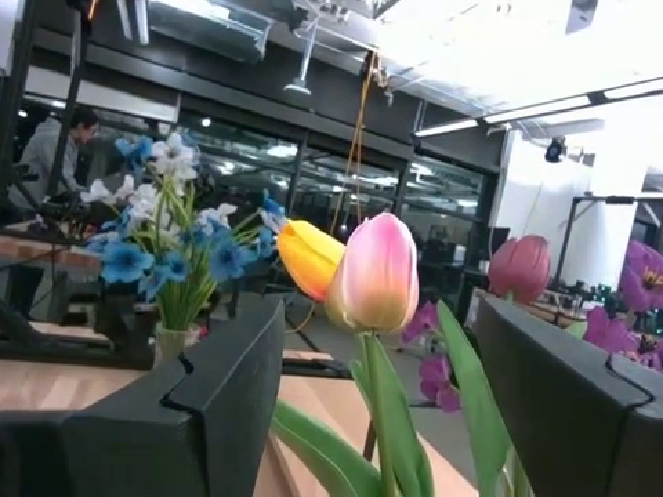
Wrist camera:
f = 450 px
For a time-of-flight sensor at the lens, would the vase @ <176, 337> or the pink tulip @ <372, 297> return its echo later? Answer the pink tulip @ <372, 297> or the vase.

the vase

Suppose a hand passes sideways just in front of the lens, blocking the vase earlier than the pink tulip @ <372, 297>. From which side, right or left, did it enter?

left

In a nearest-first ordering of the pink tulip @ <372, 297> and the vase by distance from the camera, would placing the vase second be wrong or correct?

correct

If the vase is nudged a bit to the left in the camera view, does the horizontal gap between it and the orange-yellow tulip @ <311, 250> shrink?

no

